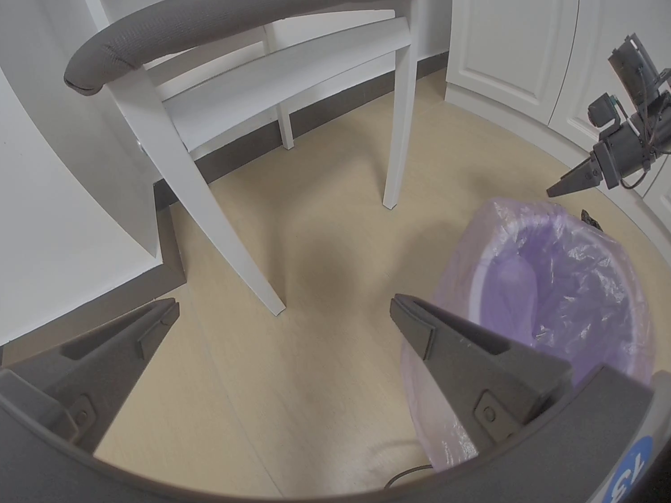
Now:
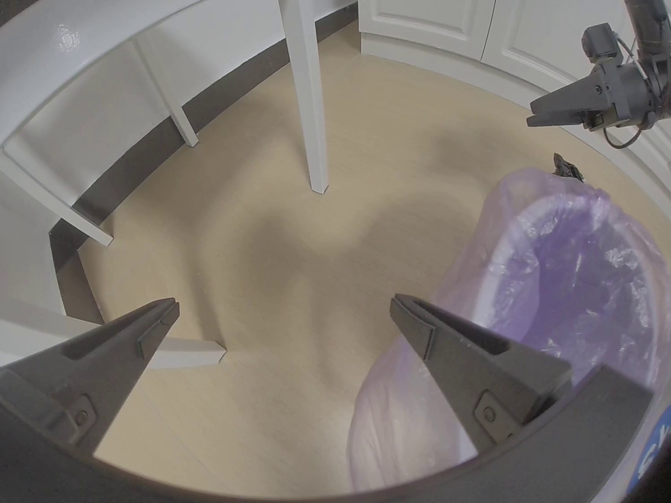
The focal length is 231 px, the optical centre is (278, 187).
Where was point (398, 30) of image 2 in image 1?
[480, 86]
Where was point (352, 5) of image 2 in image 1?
[443, 55]
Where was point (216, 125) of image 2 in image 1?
[310, 136]
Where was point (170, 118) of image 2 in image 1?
[277, 121]
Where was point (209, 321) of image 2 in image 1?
[277, 282]
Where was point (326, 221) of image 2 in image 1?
[389, 230]
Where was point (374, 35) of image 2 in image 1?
[458, 87]
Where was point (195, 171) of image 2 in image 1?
[288, 169]
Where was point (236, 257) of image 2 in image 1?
[311, 240]
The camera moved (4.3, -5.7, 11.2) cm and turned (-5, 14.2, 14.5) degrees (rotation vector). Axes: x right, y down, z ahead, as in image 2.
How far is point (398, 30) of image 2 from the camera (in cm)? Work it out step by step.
Same point in image 1: (480, 86)
Lens distortion: too large to triangulate
Estimated depth ≈ 57.9 cm
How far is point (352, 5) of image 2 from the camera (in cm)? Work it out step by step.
Same point in image 1: (443, 55)
Lens distortion: too large to triangulate
Estimated depth ≈ 90.9 cm
